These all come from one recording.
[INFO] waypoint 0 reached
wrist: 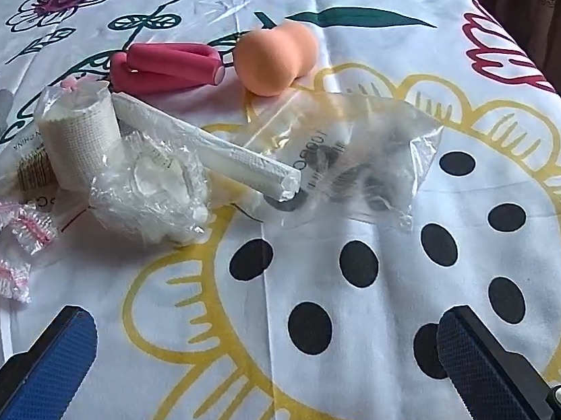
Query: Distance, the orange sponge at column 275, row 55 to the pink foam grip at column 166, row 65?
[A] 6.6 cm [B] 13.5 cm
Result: A
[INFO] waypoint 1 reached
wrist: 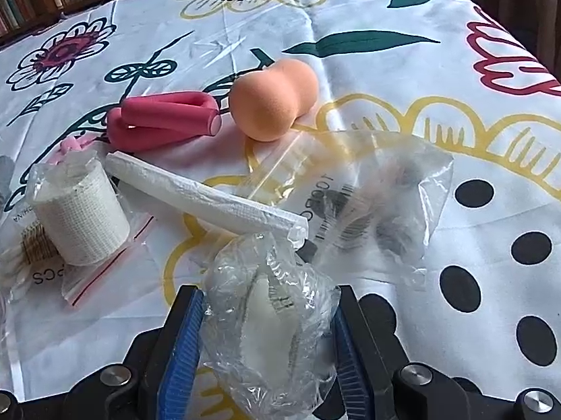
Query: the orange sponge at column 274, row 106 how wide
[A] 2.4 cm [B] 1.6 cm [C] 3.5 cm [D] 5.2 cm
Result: C
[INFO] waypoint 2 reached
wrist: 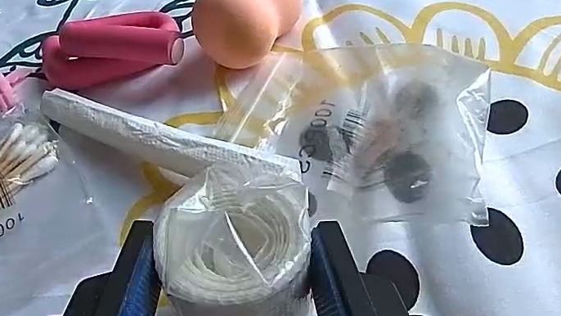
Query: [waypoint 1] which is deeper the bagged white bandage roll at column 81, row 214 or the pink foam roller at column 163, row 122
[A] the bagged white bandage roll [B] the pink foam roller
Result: B
